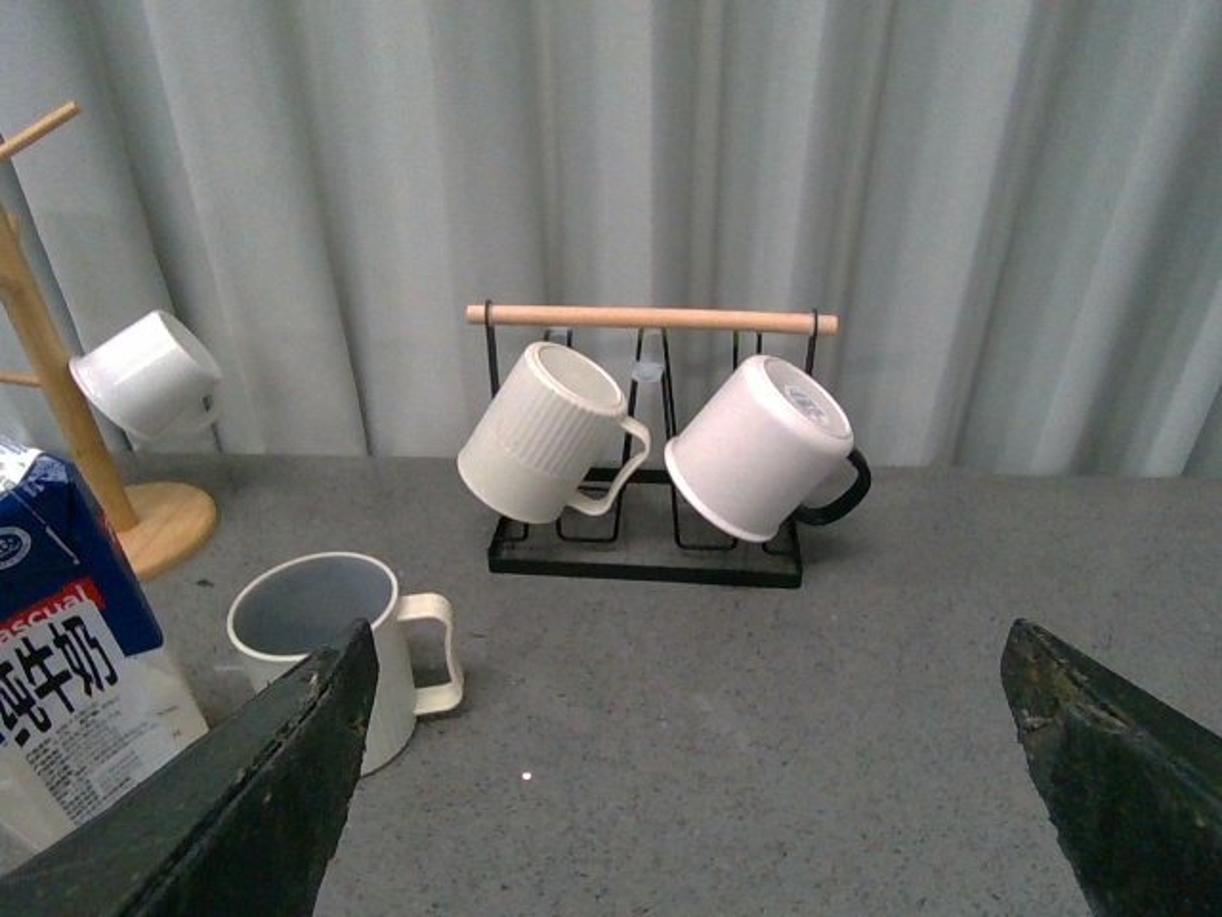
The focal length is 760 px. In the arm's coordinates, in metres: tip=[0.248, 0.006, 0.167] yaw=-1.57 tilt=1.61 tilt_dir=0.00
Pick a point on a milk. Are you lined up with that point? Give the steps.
Milk: pixel (77, 669)
Where the gripper would land, going straight down: below the picture
Offset right in the picture: about -0.233 m
Offset up in the picture: about 0.158 m
Picture right, in the arm's axes = (cos(yaw), sin(yaw)) = (cos(-1.57), sin(-1.57)) = (0.001, -1.000)
Picture up, in the arm's axes = (-sin(yaw), cos(yaw)) = (1.000, 0.001)
Move = offset right * picture right + offset up * picture up = -0.233 * (0.001, -1.000) + 0.158 * (1.000, 0.001) = (0.158, 0.233) m
Target = tip + move = (0.248, 0.006) + (0.158, 0.233) = (0.406, 0.239) m
Distance to move = sqrt(0.158^2 + 0.233^2) = 0.282 m
Lined up (within 0.02 m)? 0.282 >= 0.02, so no
